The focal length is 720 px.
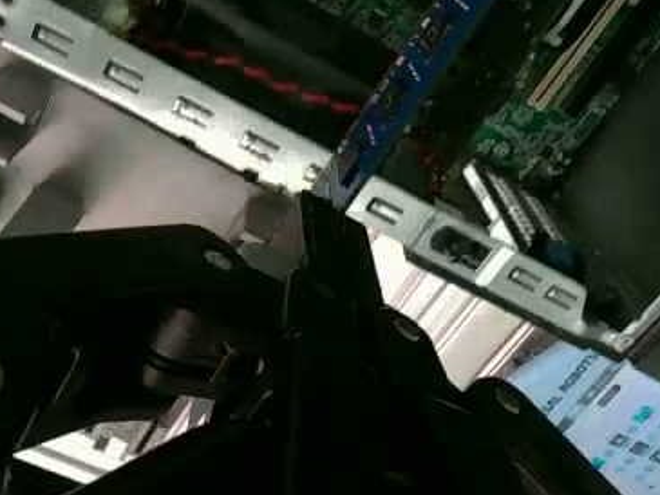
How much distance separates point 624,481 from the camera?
0.490 meters

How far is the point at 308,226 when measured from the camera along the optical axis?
146 millimetres

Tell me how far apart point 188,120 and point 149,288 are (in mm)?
120

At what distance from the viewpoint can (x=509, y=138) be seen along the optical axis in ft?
1.264

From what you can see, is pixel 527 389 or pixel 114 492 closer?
pixel 114 492

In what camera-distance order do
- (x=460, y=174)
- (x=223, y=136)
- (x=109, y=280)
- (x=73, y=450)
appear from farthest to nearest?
(x=73, y=450), (x=460, y=174), (x=223, y=136), (x=109, y=280)

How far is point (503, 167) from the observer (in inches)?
15.48

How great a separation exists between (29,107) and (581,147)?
0.927ft

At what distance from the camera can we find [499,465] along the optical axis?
9.4 cm

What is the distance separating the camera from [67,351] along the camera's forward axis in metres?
0.093

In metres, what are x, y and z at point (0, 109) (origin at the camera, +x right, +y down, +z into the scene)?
(-0.160, -0.067, 0.340)

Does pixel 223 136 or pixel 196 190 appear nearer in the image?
pixel 223 136

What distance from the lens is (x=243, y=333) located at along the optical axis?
11.0 cm

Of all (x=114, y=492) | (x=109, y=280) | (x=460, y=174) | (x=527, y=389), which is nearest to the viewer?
(x=114, y=492)

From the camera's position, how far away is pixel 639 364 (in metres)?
0.263

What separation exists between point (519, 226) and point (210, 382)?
0.750ft

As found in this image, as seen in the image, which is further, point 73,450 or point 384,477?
point 73,450

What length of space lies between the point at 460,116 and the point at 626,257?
9.2 cm

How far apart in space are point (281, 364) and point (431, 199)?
145mm

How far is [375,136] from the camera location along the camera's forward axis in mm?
169

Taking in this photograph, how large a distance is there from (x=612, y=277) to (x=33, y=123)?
290 mm

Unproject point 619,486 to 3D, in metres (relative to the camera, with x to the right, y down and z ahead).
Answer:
(0.196, 0.163, 0.493)

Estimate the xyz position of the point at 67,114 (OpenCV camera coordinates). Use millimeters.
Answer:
(-141, -71, 380)
